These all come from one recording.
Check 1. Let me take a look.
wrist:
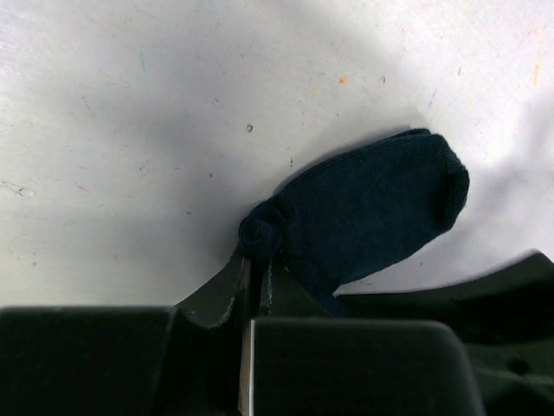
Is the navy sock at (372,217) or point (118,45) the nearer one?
Point (118,45) is the nearer one.
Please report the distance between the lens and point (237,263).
I'd estimate 11.3 centimetres.
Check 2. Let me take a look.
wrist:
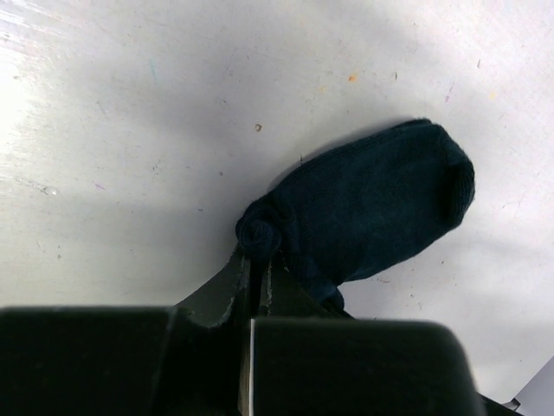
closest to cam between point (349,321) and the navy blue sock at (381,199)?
Point (349,321) is closer to the camera.
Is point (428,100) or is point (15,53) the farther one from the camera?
Point (428,100) is the farther one.
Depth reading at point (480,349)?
Roughly 35.9 centimetres.
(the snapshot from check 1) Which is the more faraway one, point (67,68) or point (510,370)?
It would be point (510,370).
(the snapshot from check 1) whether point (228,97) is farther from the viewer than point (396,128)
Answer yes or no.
No
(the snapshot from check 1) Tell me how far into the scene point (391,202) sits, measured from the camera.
The depth is 17.2 centimetres.
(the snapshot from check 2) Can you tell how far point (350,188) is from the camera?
Around 15.9 centimetres.
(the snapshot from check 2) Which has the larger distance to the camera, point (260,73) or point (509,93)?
Point (509,93) is further.
